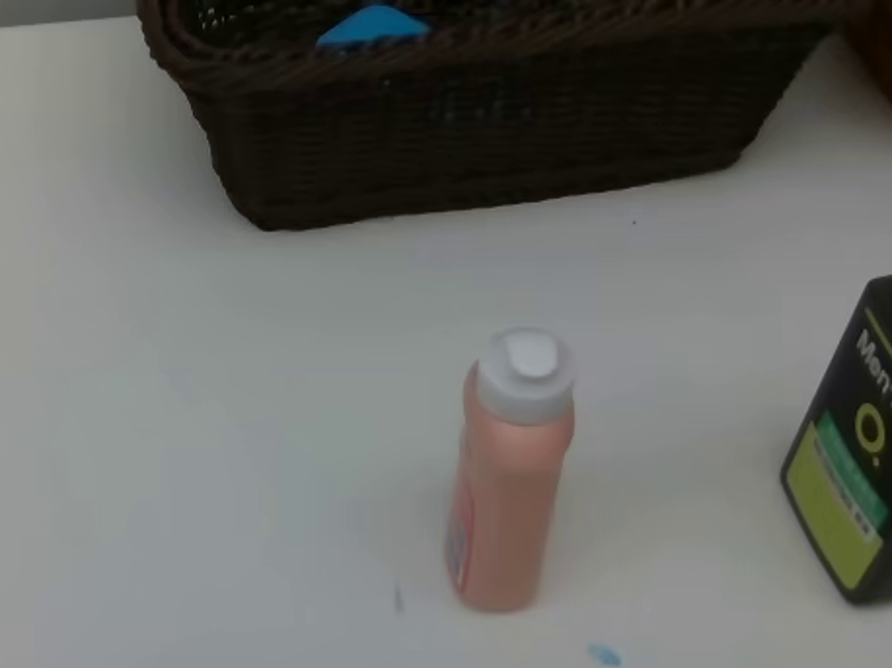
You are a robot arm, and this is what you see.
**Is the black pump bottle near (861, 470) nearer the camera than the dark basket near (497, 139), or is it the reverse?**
black pump bottle

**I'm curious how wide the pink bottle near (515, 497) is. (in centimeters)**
3.3

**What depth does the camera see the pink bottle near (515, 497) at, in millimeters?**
365

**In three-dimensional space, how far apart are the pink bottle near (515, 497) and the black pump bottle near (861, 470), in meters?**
0.118

